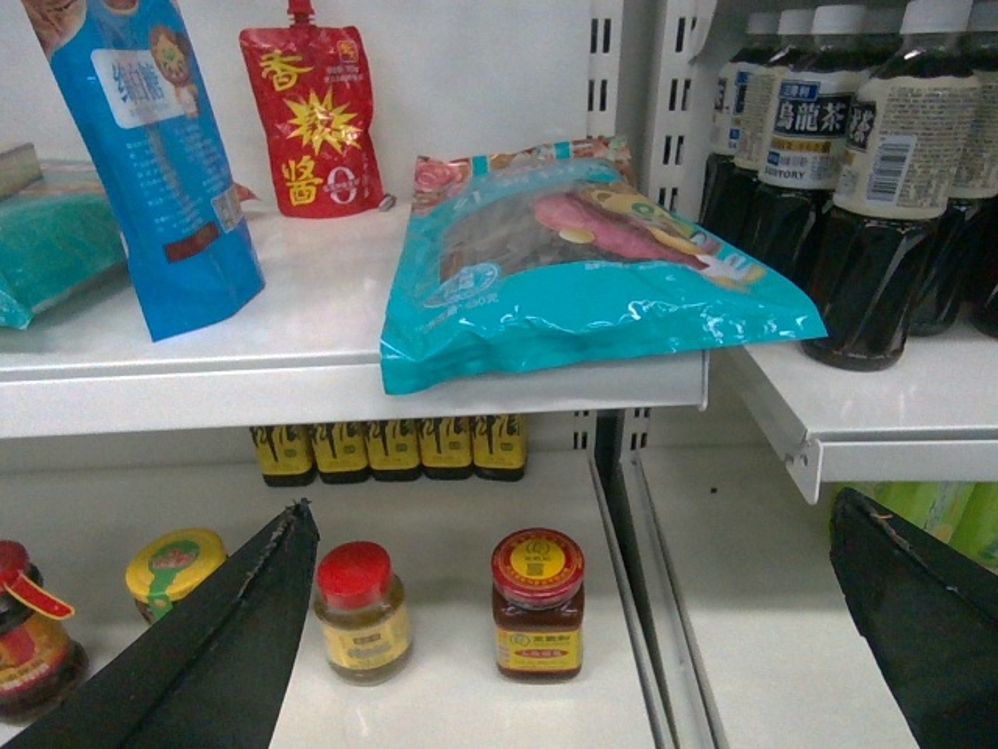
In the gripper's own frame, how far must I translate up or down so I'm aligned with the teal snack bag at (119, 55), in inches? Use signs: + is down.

-2.2

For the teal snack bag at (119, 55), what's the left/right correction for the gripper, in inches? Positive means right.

-7.5

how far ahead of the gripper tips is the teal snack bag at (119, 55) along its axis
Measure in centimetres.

25.9

